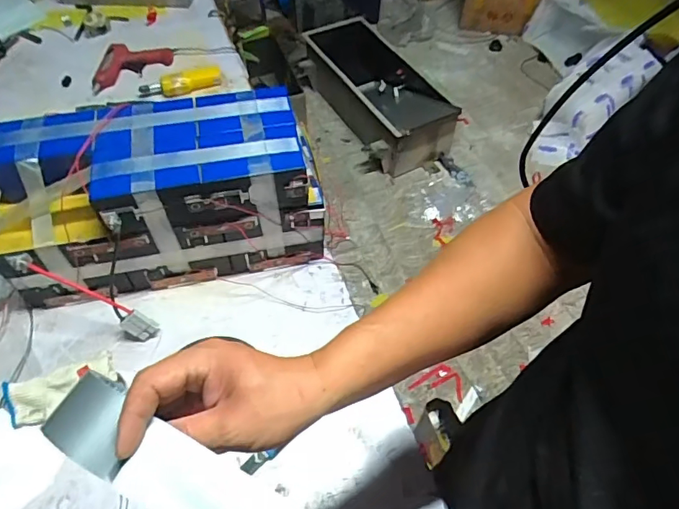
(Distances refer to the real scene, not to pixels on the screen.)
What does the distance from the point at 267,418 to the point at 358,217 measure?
1.68m

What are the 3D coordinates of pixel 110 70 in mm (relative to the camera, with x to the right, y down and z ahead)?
(-582, -467, 1237)

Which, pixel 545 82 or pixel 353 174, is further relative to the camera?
pixel 545 82

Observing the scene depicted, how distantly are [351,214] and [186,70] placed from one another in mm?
892

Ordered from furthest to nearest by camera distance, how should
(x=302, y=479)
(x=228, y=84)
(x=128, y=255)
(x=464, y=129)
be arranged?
(x=464, y=129)
(x=228, y=84)
(x=128, y=255)
(x=302, y=479)

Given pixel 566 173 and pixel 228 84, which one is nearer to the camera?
pixel 566 173

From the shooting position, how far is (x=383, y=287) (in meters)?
1.74

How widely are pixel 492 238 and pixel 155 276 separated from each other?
0.61m

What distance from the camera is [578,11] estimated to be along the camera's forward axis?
235.0 cm

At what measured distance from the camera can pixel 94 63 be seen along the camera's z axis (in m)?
1.30

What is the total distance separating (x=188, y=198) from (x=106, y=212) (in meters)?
0.11

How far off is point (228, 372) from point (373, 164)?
71.07 inches

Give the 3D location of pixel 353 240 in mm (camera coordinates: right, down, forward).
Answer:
(53, -53, 1886)

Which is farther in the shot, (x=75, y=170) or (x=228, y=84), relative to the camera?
(x=228, y=84)

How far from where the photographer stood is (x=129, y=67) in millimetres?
1272

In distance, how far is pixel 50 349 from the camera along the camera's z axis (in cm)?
77.0

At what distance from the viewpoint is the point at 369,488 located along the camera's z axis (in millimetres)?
669

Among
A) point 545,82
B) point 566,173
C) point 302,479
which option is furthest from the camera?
point 545,82

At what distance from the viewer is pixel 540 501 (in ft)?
1.26

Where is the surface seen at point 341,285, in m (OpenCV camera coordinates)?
(0.003, 0.055, 0.856)

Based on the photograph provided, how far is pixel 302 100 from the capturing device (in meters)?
2.18

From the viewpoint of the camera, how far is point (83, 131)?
731 mm

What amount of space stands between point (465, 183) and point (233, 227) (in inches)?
57.43
